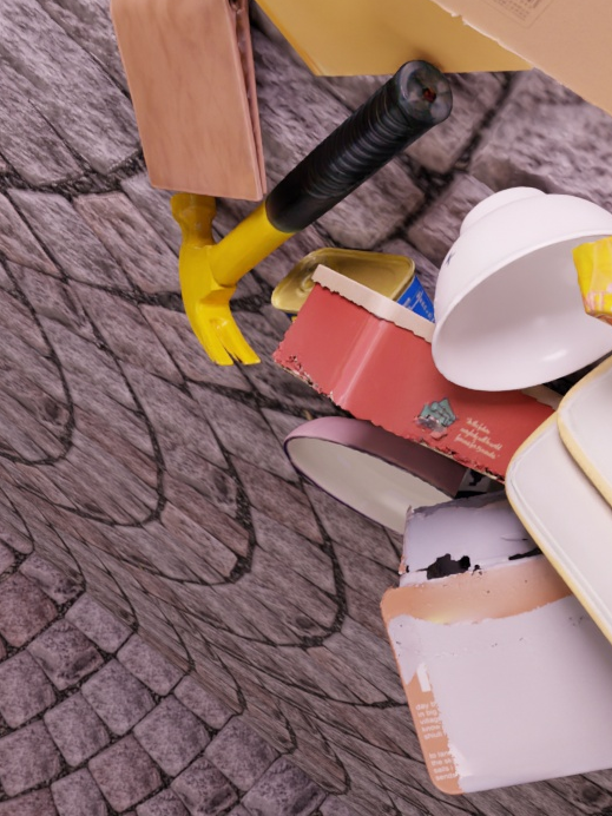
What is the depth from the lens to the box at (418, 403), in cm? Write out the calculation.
Edges: (296, 313), (521, 444)
Physical span across the view ~ 14.6 cm
Span in the image = sqrt((521 - 296)**2 + (444 - 313)**2) = 260 px
Focal length ~ 1080 px
Distance = focal length * physical span / span in the image = 1080 * 14.6 / 260 = 60.6 cm
